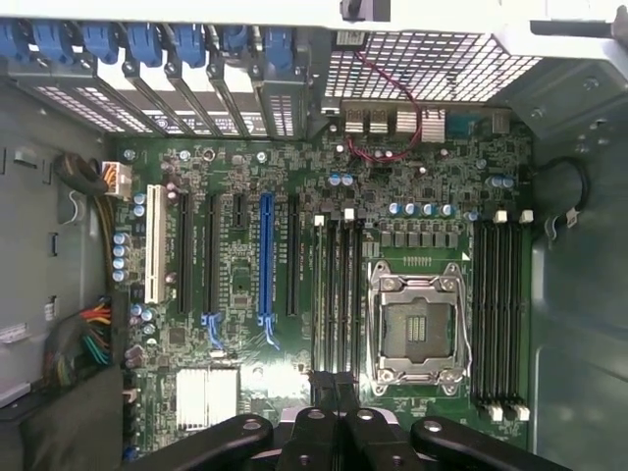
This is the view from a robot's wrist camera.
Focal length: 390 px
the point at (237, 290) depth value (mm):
295
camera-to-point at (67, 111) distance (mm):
233
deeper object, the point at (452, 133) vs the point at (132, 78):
point at (452, 133)
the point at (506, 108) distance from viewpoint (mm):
273
